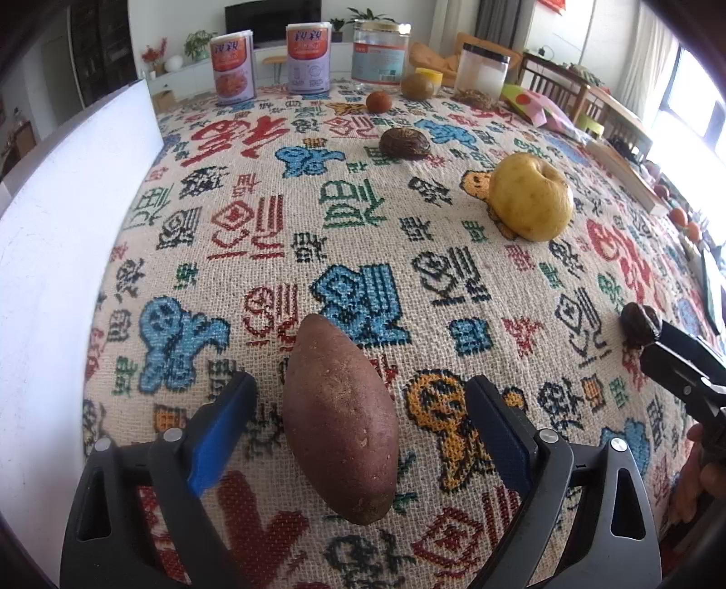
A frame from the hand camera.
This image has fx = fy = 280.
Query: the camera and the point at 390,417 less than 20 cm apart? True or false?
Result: True.
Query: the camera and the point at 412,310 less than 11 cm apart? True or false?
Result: False.
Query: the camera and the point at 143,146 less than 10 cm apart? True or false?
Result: False.
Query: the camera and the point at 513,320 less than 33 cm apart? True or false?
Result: True.
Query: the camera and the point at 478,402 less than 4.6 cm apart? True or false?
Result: False.
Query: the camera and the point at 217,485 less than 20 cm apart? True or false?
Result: True.
